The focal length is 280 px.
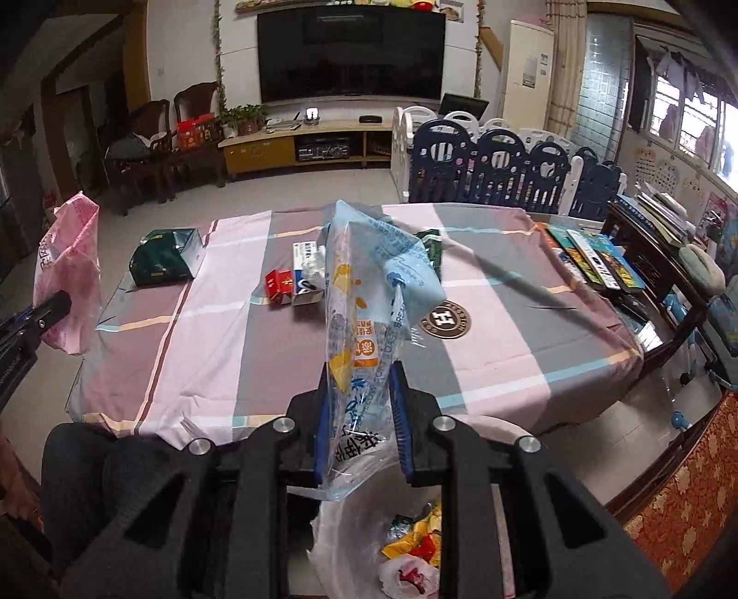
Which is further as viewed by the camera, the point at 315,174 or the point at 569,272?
the point at 315,174

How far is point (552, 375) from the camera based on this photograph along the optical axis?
0.332m

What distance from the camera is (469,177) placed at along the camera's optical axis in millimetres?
1516

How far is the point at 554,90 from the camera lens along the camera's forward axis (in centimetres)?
169.2

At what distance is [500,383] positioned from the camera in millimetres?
331

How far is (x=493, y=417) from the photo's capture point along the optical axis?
0.943ft

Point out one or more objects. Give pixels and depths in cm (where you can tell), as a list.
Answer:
- clear blue-printed wrapper [369, 295]
- white carton [307, 277]: 38.8 cm
- white bin [351, 544]

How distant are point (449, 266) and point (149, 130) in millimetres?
3190

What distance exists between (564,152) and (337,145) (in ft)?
5.764

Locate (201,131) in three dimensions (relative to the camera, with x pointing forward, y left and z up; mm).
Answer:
(1818, 1407, 1442)

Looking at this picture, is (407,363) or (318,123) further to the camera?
(318,123)

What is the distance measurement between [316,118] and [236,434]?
8.246ft

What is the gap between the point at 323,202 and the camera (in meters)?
1.822

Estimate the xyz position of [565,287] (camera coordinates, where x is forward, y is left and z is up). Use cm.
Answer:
(47.0, -40.3, 2.4)

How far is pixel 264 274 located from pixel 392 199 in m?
1.551

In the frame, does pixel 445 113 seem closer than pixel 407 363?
No

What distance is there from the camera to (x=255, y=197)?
1.907m

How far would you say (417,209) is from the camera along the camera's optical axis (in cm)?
67.3
